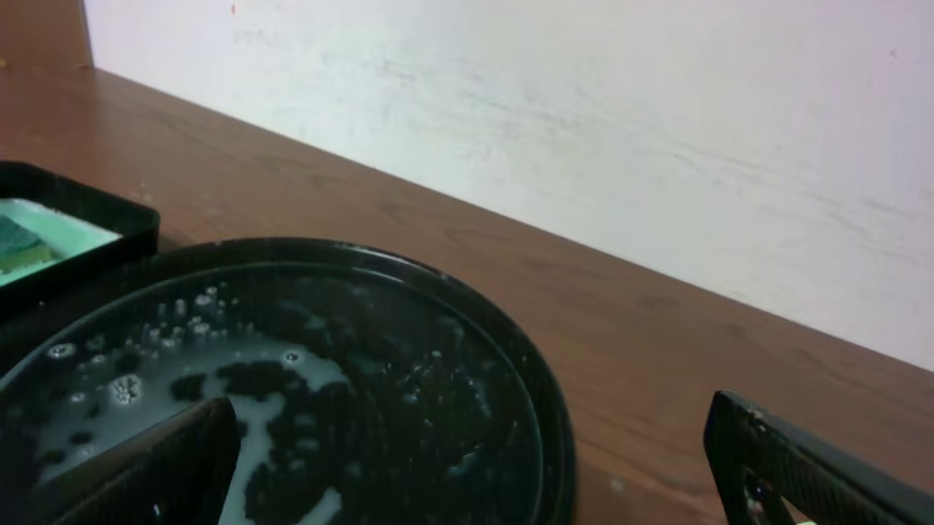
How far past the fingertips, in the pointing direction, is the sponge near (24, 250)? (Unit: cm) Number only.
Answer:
25.7
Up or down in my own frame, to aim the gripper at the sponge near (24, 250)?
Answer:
down
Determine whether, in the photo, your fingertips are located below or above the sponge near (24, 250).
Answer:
below
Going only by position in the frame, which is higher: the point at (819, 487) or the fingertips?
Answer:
the fingertips
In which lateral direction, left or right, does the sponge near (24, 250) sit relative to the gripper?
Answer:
left
